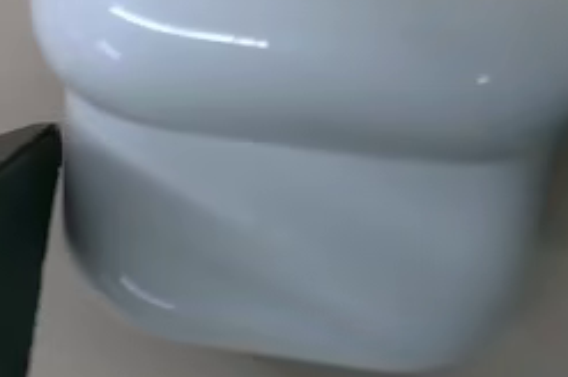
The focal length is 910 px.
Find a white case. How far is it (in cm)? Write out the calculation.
Pixel: (320, 159)
Opposite edges: (66, 108), (550, 160)
Size in the image = √((550 - 66)² + (160 - 108)²) = 487 px
Real size ≈ 4.8 cm
Distance = focal length × real size / size in the image = 910 × 4.8 / 487 = 9.0 cm
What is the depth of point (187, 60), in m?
0.081
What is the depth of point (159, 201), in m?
0.088
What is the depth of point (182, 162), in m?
0.086
